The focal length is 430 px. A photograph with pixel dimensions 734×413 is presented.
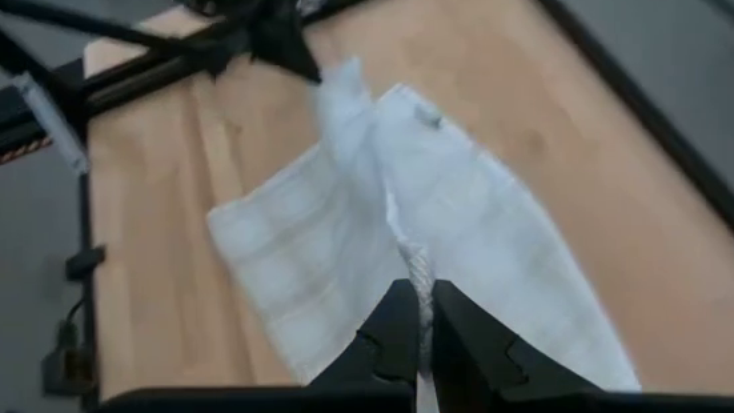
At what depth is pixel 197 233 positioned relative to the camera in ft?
1.914

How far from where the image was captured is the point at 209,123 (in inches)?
26.55

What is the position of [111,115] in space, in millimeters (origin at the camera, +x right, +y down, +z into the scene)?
(-423, -151, 733)

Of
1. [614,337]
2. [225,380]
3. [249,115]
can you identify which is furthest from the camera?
[249,115]

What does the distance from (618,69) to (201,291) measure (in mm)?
605

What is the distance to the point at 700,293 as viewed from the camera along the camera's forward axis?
41.7 cm

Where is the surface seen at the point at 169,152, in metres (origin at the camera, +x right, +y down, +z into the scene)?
(-0.296, -0.081, 0.664)

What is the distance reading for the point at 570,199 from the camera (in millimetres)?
494

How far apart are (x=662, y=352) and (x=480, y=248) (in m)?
0.207

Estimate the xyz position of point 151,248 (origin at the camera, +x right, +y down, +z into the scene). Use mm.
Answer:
(-289, 57, 588)

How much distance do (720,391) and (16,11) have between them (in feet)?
2.971

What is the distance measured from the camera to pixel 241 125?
658 mm

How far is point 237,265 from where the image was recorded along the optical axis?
0.546 m

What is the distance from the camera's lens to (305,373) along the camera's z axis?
46.4 cm

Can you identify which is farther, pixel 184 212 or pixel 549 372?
pixel 184 212

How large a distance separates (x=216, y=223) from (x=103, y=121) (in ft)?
1.058

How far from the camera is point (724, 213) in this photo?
1.448 feet

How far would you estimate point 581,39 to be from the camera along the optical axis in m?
0.587

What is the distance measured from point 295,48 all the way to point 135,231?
0.343 m

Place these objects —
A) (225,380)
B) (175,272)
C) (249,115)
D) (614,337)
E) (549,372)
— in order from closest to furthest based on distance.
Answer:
(549,372), (614,337), (225,380), (175,272), (249,115)

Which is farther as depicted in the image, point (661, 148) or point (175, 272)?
point (175, 272)

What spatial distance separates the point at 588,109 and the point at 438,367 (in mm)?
553

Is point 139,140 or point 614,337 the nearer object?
point 614,337
